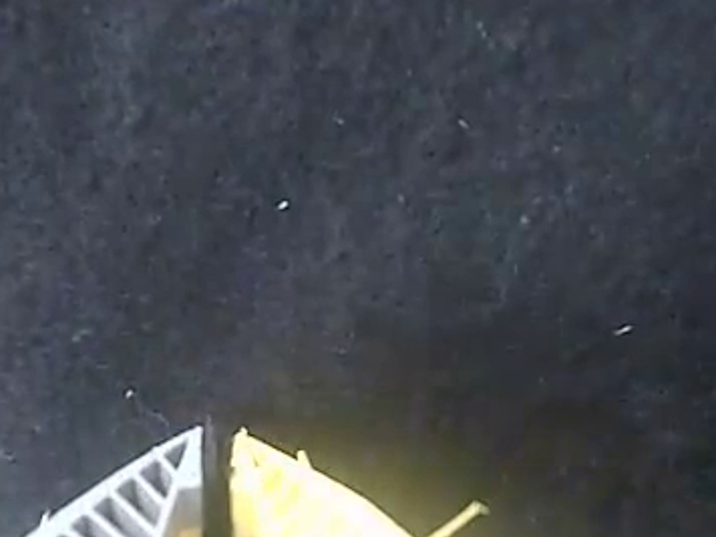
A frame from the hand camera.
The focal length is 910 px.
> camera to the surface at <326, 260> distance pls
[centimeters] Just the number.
11.9
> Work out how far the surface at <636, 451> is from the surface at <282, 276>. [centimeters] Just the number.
5.0
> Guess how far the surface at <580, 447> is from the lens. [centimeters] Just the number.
11.6
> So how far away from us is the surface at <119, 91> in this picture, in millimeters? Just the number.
122
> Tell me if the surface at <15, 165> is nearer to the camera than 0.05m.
no
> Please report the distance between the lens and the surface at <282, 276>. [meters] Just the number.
0.119
